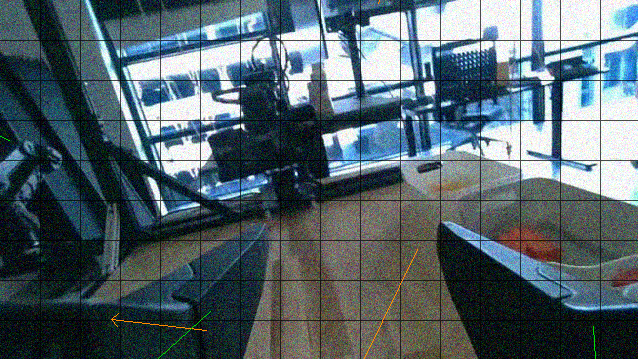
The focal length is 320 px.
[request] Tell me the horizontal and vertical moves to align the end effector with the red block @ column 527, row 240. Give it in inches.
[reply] right: 9.5, down: 6.1
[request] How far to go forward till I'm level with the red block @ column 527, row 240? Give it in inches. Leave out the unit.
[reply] 10.0
